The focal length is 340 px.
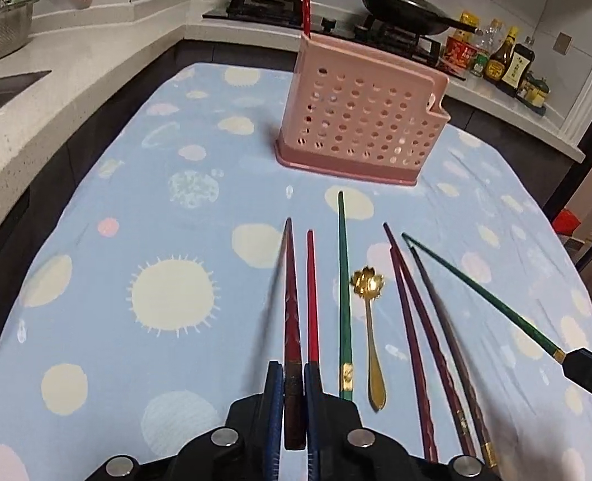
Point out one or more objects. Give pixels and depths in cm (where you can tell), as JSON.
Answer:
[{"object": "table", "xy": [80, 321], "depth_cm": 19.8}, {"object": "small gold spoon", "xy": [376, 384], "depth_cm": 21.6}, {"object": "dark red chopstick", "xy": [291, 304]}, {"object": "pink utensil holder", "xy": [363, 128], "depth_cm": 35.5}]

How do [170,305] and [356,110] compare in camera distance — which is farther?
[356,110]

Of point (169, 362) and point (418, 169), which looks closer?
point (169, 362)

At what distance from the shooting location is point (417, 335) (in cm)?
25.7

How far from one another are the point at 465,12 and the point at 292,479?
1584 millimetres

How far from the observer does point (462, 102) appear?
2.698ft

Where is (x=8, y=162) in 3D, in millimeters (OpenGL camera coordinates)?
(-243, 76, -212)

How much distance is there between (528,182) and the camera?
1000 millimetres

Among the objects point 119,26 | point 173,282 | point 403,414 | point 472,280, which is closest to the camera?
point 403,414

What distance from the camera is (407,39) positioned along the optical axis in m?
0.945

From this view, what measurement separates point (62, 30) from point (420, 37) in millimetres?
1046

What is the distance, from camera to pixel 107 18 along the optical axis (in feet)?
2.007

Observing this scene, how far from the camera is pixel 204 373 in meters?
0.198

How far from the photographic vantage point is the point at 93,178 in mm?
298

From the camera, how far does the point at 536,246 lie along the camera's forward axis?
1.367 ft

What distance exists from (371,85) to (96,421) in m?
0.363

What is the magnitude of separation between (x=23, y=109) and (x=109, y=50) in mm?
246

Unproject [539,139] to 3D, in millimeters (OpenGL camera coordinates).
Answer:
(780, 352, -878)
